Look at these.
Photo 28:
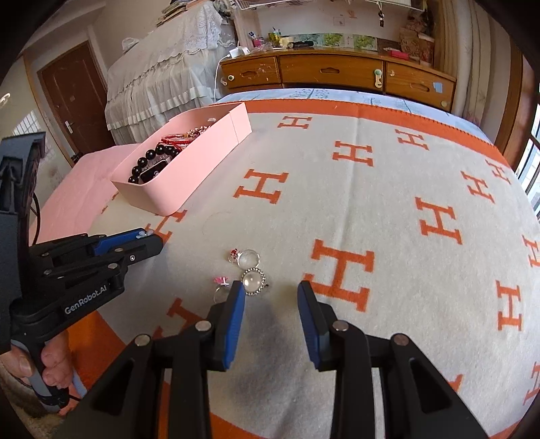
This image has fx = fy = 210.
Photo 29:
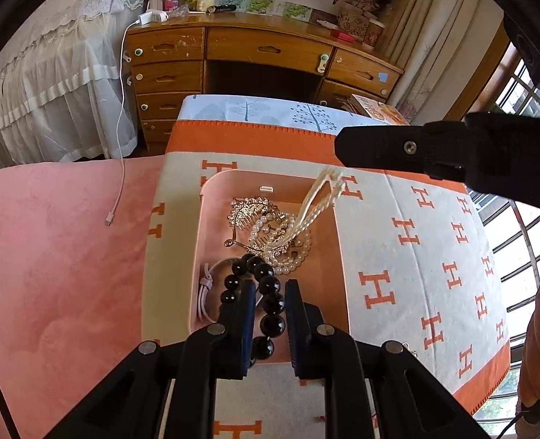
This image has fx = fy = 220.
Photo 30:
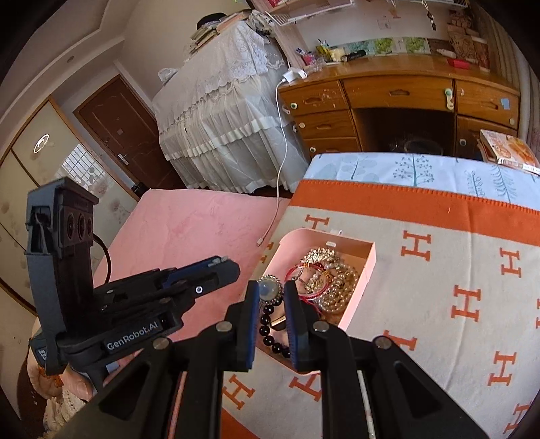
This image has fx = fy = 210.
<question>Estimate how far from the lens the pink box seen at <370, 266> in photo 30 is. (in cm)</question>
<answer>around 23.5 cm</answer>
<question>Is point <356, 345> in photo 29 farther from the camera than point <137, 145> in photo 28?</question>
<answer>no</answer>
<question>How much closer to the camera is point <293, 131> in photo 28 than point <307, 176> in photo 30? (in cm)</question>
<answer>18.4 cm</answer>
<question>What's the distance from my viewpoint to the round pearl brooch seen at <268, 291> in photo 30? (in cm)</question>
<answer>around 12.4 cm</answer>
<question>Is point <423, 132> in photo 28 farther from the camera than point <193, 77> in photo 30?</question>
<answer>no</answer>
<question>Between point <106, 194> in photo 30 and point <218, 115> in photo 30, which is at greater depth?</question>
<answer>point <106, 194> in photo 30</answer>
